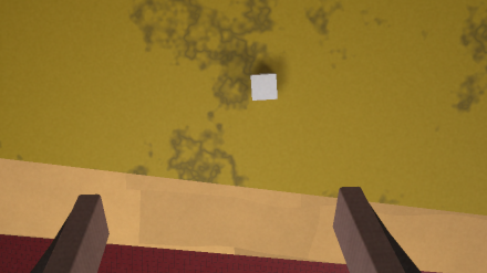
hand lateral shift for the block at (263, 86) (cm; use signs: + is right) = 4.4
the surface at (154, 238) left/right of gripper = left
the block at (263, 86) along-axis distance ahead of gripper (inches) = 9.3
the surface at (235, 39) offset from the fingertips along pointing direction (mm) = 277
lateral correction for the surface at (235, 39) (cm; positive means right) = 1.8
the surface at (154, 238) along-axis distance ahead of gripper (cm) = 21.7
